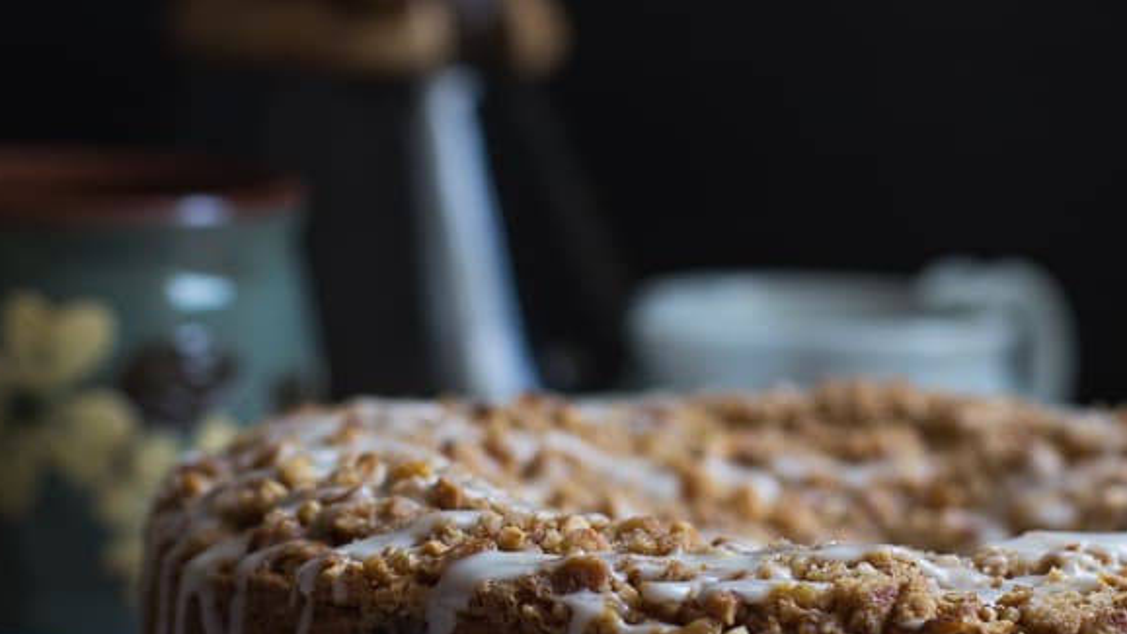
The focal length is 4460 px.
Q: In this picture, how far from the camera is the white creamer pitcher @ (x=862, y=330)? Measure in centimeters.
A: It's 95.0 centimeters away.
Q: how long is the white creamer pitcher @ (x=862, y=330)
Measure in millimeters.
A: Probably 96 millimeters.
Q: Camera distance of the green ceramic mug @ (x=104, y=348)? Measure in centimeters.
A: Estimated at 85.8 centimeters.
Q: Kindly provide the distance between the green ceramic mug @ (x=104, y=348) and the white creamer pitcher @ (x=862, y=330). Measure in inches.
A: About 7.1 inches.
